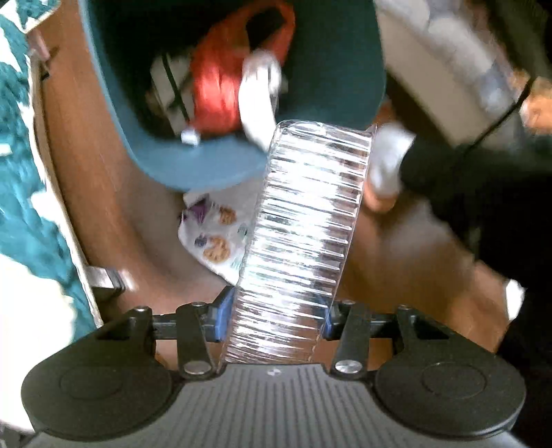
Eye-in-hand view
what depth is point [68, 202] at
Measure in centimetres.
Estimated at 33.7 centimetres.
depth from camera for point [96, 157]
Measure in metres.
Point [96, 157] sits about 0.363 metres away.
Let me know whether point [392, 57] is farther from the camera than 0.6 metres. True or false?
false
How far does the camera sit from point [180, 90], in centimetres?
It's roughly 29.0 centimetres from the lens.
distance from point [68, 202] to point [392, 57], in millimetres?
approx 568 millimetres
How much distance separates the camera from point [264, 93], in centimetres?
The camera is 23.8 centimetres from point [264, 93].
